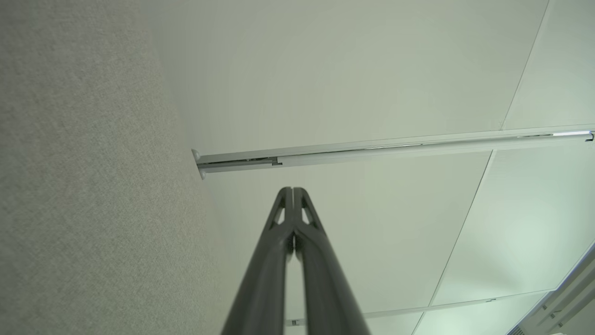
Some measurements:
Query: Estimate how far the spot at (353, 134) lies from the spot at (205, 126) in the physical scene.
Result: 468 millimetres
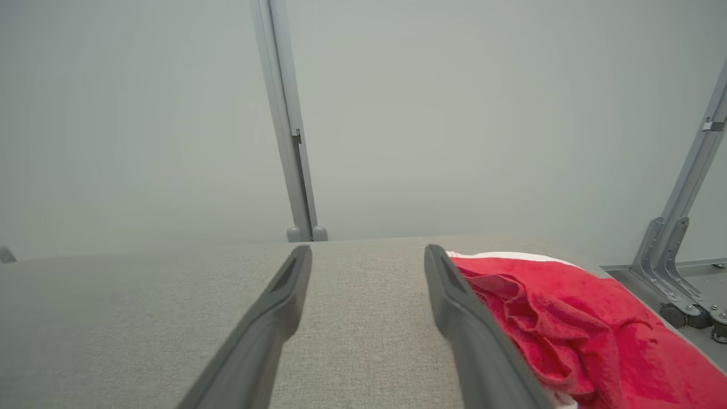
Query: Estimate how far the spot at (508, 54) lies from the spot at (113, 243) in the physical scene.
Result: 1190 millimetres
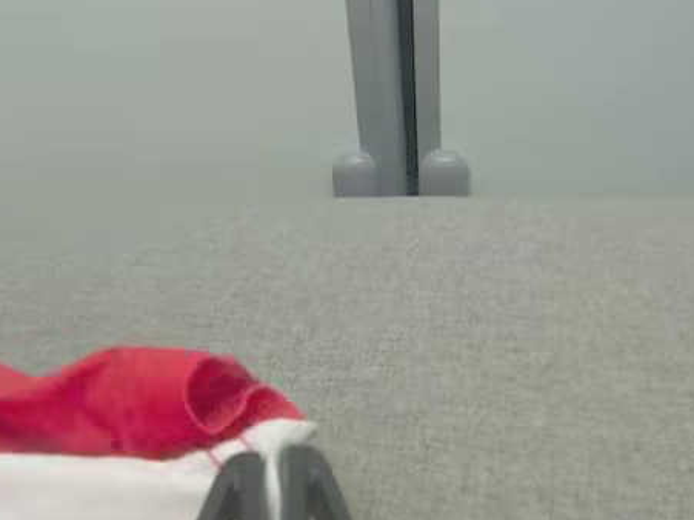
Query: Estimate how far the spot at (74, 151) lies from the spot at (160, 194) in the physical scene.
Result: 91 millimetres
